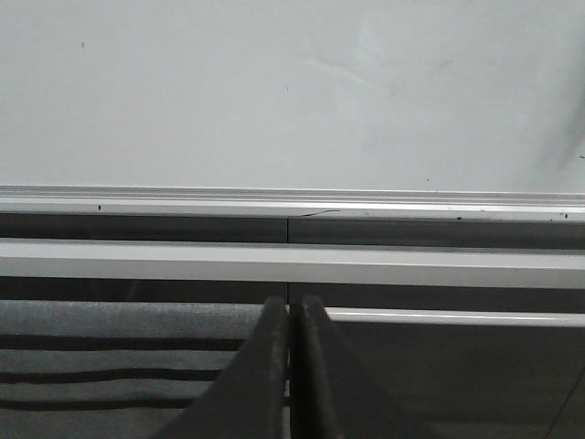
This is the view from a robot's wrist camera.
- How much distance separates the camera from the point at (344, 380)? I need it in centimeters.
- 7.6 cm
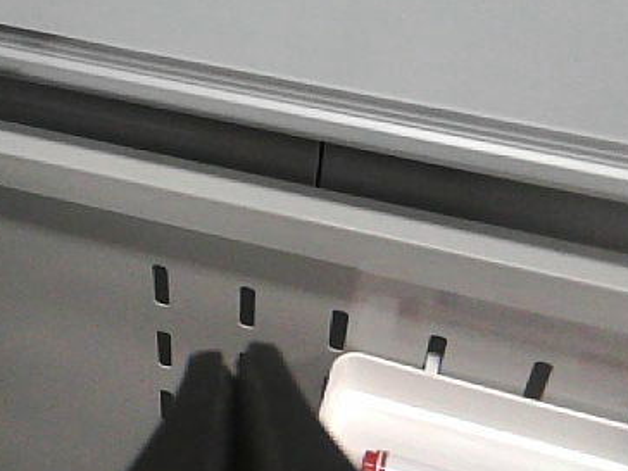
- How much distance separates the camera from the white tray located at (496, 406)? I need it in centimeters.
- 36.4 cm
